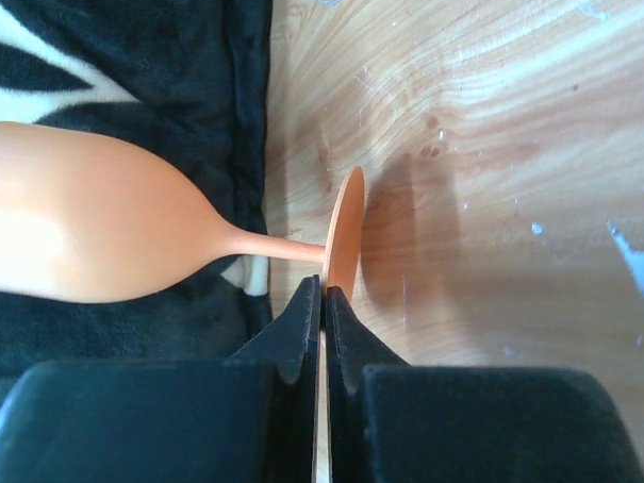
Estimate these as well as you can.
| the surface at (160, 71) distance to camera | 262 millimetres |
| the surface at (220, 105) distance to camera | 303 millimetres |
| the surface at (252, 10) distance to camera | 290 millimetres |
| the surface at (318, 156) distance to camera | 243 millimetres |
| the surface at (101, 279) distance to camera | 168 millimetres |
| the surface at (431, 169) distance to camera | 156 millimetres |
